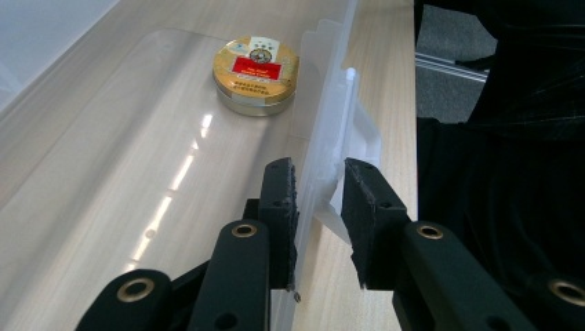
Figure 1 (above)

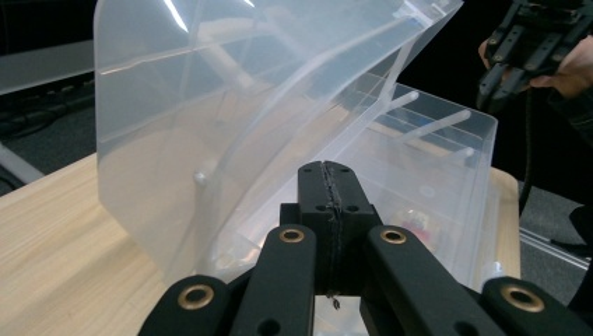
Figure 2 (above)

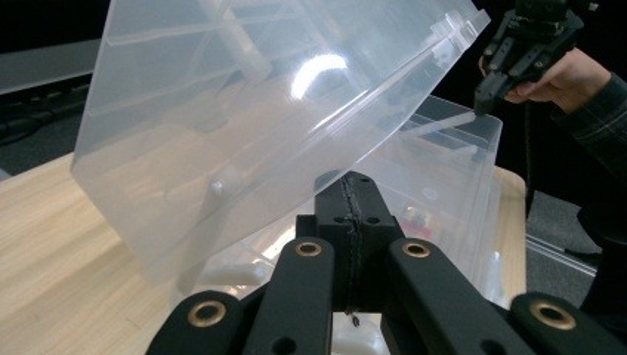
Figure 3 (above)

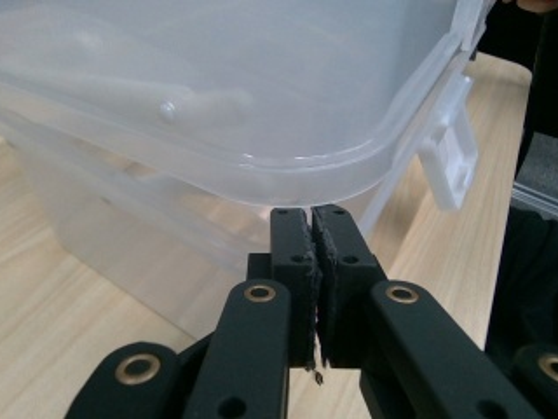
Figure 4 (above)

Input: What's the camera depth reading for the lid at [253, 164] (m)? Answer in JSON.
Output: {"value_m": 0.096}
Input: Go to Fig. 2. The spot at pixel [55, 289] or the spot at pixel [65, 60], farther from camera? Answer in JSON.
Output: {"value": "spot at pixel [65, 60]"}
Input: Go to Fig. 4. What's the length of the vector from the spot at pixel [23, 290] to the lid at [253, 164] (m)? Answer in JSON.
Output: {"value_m": 0.182}
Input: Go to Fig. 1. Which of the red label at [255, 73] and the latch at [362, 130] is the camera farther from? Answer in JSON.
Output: {"value": "red label"}
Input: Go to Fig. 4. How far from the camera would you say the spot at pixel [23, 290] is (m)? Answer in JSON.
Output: {"value_m": 0.205}
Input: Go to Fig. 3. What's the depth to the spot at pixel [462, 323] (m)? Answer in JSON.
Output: {"value_m": 0.052}
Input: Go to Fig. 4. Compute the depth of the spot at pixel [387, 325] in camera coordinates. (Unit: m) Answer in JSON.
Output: {"value_m": 0.065}
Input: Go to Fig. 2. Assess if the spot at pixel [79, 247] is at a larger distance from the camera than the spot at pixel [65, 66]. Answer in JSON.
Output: {"value": false}
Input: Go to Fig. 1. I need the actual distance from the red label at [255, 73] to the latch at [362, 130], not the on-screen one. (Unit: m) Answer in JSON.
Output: {"value_m": 0.106}
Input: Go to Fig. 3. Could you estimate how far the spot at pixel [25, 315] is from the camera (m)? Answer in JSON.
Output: {"value_m": 0.272}
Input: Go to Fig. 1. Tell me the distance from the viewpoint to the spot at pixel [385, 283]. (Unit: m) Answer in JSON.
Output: {"value_m": 0.079}
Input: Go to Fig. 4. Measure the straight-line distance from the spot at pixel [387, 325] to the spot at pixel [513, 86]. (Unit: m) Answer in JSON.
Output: {"value_m": 0.508}
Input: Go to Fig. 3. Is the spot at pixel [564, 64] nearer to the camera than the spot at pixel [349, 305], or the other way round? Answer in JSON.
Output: {"value": "spot at pixel [349, 305]"}
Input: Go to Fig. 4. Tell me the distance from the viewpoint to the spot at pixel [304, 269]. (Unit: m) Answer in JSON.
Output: {"value_m": 0.081}
